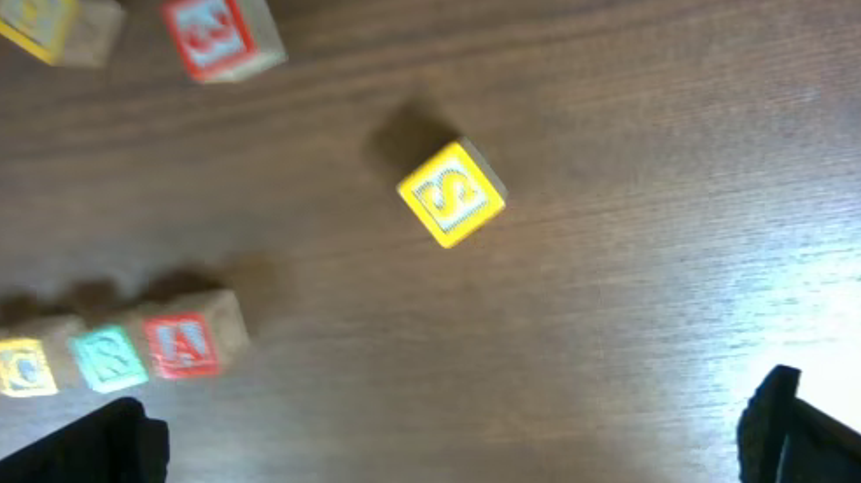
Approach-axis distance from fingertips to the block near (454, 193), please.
134 mm
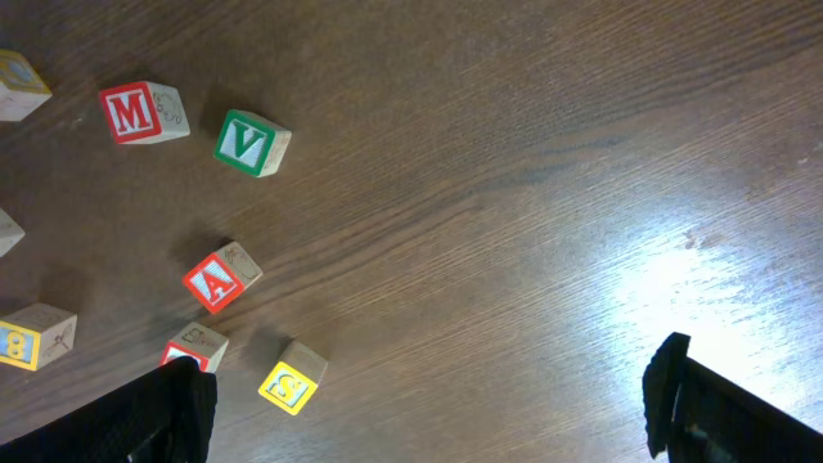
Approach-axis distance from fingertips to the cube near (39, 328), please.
150 mm
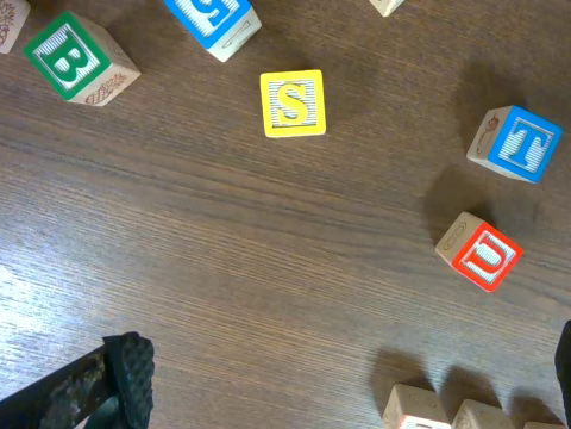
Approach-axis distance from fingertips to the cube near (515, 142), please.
122 mm
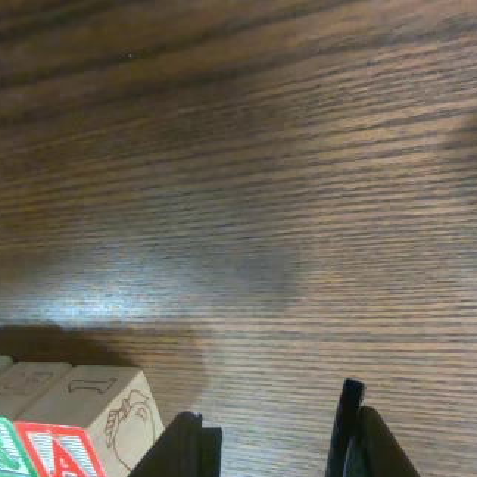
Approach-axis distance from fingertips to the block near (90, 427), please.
33 mm
